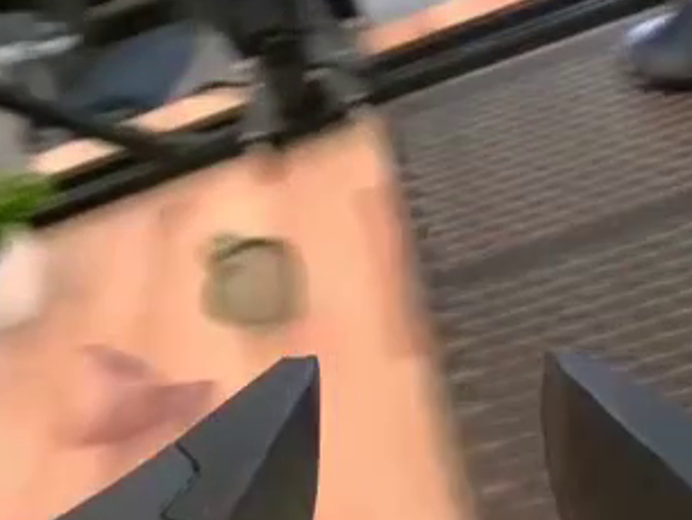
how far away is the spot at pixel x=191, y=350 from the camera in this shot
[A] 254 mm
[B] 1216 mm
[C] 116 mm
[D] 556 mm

[D] 556 mm

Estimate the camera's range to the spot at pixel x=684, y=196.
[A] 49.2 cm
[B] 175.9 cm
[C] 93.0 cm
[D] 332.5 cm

[A] 49.2 cm

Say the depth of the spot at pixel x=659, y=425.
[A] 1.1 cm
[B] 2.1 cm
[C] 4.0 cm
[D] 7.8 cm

[D] 7.8 cm

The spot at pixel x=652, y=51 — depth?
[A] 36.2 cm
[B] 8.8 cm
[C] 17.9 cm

[A] 36.2 cm

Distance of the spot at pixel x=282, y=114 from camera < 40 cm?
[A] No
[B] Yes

[A] No

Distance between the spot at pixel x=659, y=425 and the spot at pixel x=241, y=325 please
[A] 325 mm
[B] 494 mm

[B] 494 mm

